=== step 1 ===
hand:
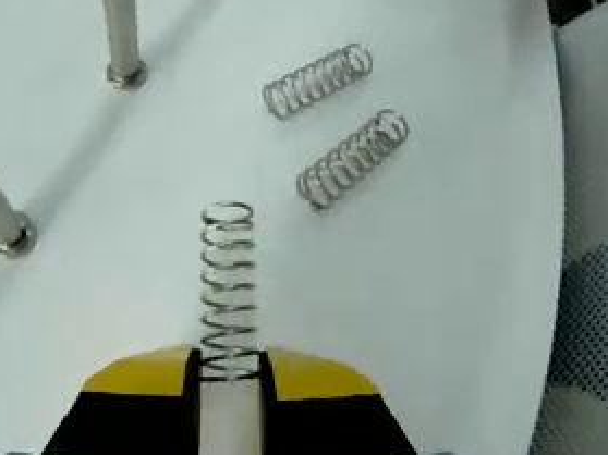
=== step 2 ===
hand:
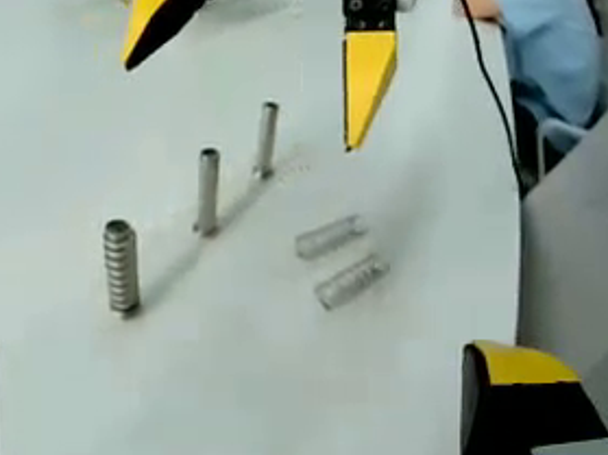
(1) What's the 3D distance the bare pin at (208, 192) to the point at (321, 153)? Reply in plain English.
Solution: Approximately 149 millimeters.
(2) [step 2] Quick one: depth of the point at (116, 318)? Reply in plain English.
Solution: Depth: 223 millimeters.
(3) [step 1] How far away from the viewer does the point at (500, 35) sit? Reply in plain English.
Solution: Looks like 247 millimeters.
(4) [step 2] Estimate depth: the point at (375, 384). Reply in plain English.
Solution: Close to 223 millimeters.
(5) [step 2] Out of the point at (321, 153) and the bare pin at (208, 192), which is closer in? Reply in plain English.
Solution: The bare pin at (208, 192), by the look of it.
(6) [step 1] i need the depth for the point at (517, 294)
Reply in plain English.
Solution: The depth is 176 millimeters.
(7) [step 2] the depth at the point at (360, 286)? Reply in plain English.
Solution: 275 millimeters, roughly.
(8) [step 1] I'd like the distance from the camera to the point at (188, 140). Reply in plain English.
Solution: The depth is 167 millimeters.
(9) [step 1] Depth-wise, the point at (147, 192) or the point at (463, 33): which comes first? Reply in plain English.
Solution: That's the point at (147, 192).
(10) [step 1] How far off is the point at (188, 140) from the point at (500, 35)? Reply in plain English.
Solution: About 201 millimeters apart.
